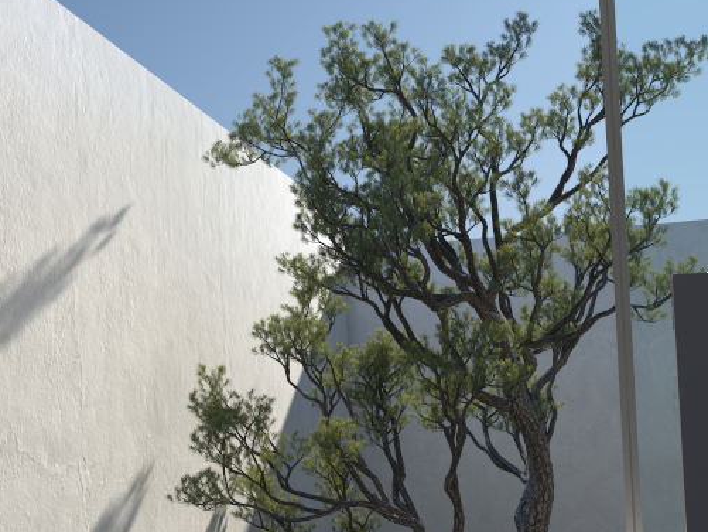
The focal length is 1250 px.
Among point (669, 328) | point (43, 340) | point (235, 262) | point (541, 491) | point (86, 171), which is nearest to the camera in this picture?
point (669, 328)

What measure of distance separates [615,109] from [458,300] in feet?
8.35

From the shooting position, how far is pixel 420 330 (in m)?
9.58

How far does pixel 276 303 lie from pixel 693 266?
481cm

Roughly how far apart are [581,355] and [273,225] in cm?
265

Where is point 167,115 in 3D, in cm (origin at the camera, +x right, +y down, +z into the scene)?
(-94, -75, 651)

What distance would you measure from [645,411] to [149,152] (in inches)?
137

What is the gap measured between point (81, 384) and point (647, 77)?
2.82m

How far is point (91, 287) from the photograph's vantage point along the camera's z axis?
5.46 metres

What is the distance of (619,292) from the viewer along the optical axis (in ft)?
11.3

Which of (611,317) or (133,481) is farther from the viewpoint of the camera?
(611,317)

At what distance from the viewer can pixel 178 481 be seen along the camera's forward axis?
6179mm

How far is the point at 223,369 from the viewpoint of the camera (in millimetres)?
6064

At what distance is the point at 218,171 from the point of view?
717cm

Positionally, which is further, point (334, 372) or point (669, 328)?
point (334, 372)

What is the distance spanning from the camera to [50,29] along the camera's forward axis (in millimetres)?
5343

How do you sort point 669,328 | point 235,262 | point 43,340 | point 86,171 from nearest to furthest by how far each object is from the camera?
point 669,328, point 43,340, point 86,171, point 235,262

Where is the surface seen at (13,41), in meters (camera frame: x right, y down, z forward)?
(-1.31, -0.86, 5.03)

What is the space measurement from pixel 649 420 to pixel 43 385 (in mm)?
2575

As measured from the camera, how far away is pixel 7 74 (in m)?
4.96

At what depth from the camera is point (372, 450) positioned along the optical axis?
31.2 feet

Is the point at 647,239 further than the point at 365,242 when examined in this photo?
No

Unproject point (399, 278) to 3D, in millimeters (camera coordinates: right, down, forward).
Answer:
(230, 63, 6351)
